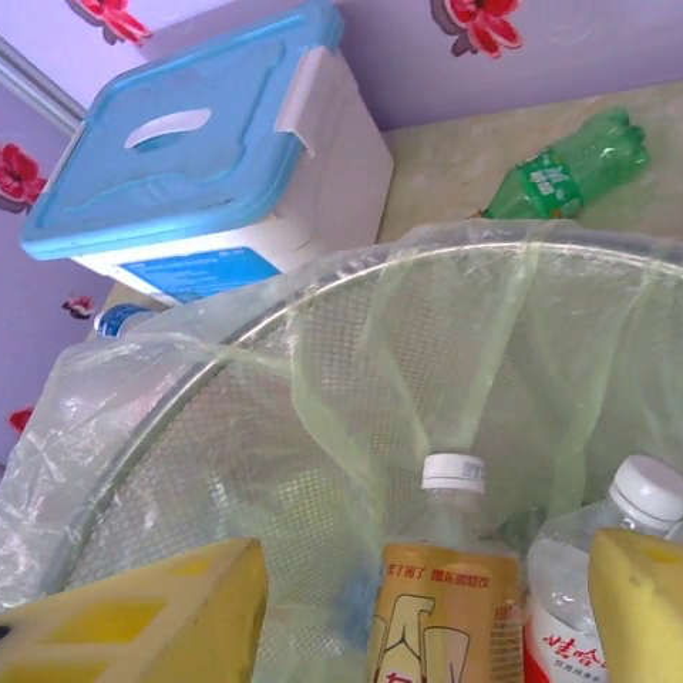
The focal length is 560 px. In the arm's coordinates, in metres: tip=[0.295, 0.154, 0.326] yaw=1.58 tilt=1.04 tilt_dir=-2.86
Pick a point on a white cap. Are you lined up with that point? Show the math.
White cap: at (446, 470)
Where the gripper would land if lowered vertically: (590, 620)
Gap right in the picture ≈ -0.055 m
Gap up in the picture ≈ 0.066 m
Picture right, in the arm's axes = (cos(yaw), sin(yaw)) = (cos(1.58), sin(1.58)) = (-0.009, 1.000)
Picture up, in the arm's axes = (-sin(yaw), cos(yaw)) = (-1.000, -0.009)
Move = gap right × picture right + gap up × picture up = -0.055 × (-0.009, 1.000) + 0.066 × (-1.000, -0.009) = (-0.066, -0.056) m
New position = tip + move = (0.295, 0.154) + (-0.066, -0.056) = (0.229, 0.098) m
Length of the move = √((-0.066)² + (-0.056)²) = 0.087 m
Lined up (within 0.02 m)? 0.087 ≥ 0.02, so no
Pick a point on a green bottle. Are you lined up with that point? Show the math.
Green bottle: at (604, 155)
Where the gripper would land if lowered vertically: (590, 620)
Gap right in the picture ≈ 0.049 m
Gap up in the picture ≈ 0.345 m
Picture right, in the arm's axes = (cos(yaw), sin(yaw)) = (cos(1.58), sin(1.58)) = (-0.009, 1.000)
Picture up, in the arm's axes = (-sin(yaw), cos(yaw)) = (-1.000, -0.009)
Move = gap right × picture right + gap up × picture up = 0.049 × (-0.009, 1.000) + 0.345 × (-1.000, -0.009) = (-0.345, 0.046) m
New position = tip + move = (0.295, 0.154) + (-0.345, 0.046) = (-0.050, 0.200) m
Length of the move = √((-0.345)² + 0.046²) = 0.348 m
Lined up (within 0.02 m)? 0.348 ≥ 0.02, so no
